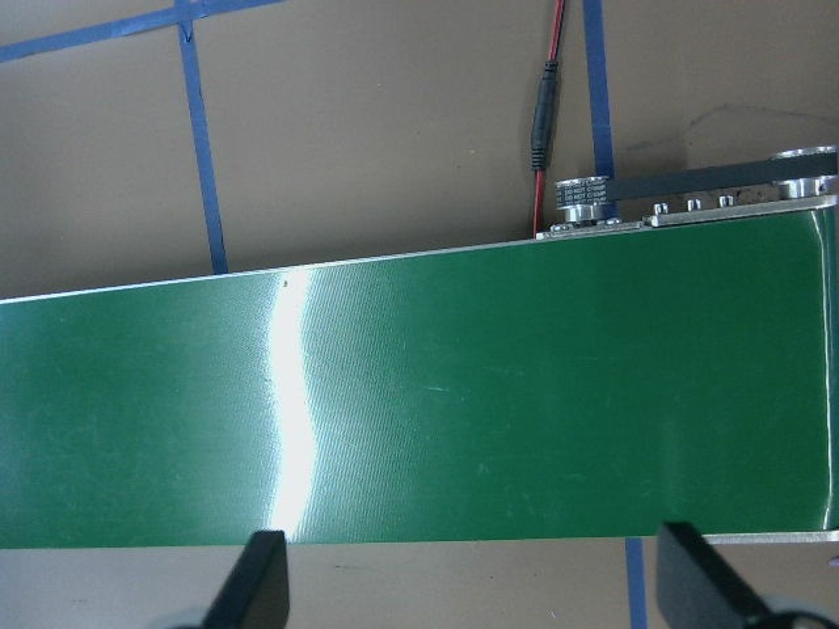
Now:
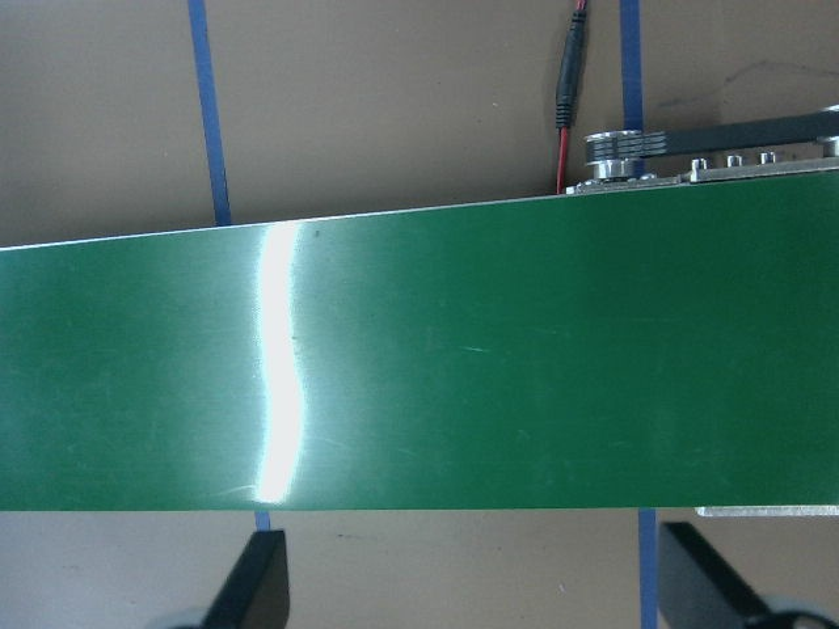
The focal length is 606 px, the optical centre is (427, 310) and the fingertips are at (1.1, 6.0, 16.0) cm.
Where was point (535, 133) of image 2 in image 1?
[512, 176]
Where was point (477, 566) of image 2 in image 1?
[470, 595]
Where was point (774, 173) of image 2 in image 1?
[730, 216]
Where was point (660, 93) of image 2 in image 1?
[628, 137]
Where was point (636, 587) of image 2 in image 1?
[625, 613]
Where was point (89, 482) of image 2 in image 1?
[79, 520]
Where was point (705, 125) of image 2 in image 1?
[669, 168]
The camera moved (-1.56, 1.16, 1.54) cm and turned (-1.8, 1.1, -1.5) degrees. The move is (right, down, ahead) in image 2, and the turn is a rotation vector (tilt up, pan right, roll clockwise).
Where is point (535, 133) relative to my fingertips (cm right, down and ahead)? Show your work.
Same point in image 1: (512, 176)
Lens distortion: small
Corrected for the turn = (512, 176) rotated by (1.8, -1.1, 1.5) degrees = (504, 158)
Shift in x = 504 - 535 = -31 px
Pixels from centre = 504 - 427 = 77 px
Depth = (focal length · move right - pixels from centre · move ahead) / shift = (606 · (-1.56) - 77 · 1.54) / (-31) = (-945.36 - 118.58) / (-31) = -1063.94 / (-31) = 34.3 cm
Right of the camera = (x - centre x) · depth / focal length = (535 - 427) · 34.3 / 606 = 6.1 cm
Down from the camera = (y - centre y) · depth / focal length = (133 - 310) · 34.3 / 606 = -10.0 cm
From the fingertips = (right, down, depth) - fingertips = (6.1, -10.0, 34.3) - (1.1, 6.0, 16.0) = (5.0, -16.0, 18.3) cm
Is that point where the fingertips would close? no
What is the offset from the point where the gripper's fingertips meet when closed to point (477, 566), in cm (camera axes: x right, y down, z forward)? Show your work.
Same point in image 1: (470, 595)
Lens distortion: small
Corrected for the turn = (470, 595) rotated by (1.8, -1.1, 1.5) degrees = (451, 573)
Shift in x = 451 - 477 = -26 px
Pixels from centre = 451 - 427 = 24 px
Depth = (focal length · move right - pixels from centre · move ahead) / shift = (606 · (-1.56) - 24 · 1.54) / (-26) = (-945.36 - 36.96) / (-26) = -982.32 / (-26) = 37.8 cm
Right of the camera = (x - centre x) · depth / focal length = (477 - 427) · 37.8 / 606 = 3.1 cm
Down from the camera = (y - centre y) · depth / focal length = (566 - 310) · 37.8 / 606 = 16.0 cm
From the fingertips = (right, down, depth) - fingertips = (3.1, 16.0, 37.8) - (1.1, 6.0, 16.0) = (2.0, 10.0, 21.8) cm
Is that point where the fingertips would close? no
